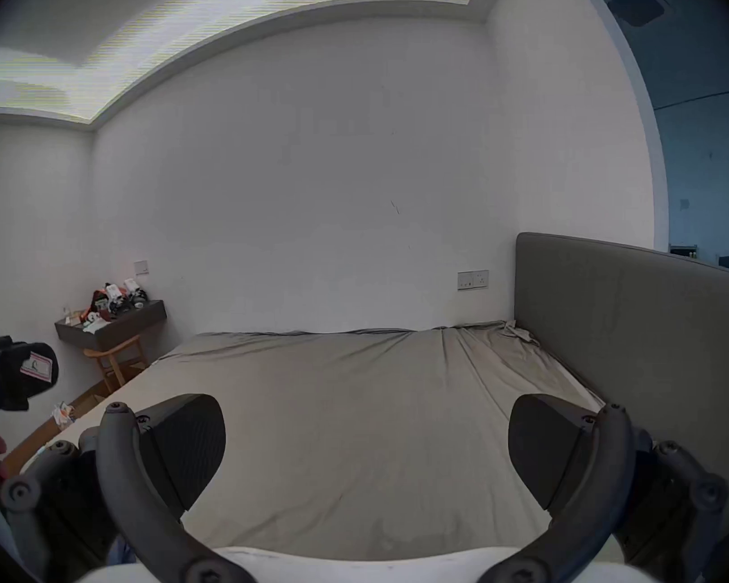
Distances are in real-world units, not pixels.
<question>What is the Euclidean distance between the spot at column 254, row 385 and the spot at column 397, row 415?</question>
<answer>Straight line: 58.4 cm.</answer>
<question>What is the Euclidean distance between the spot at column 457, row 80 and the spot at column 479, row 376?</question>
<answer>Straight line: 146.1 cm.</answer>
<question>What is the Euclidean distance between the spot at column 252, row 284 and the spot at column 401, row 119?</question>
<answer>Straight line: 120.0 cm.</answer>
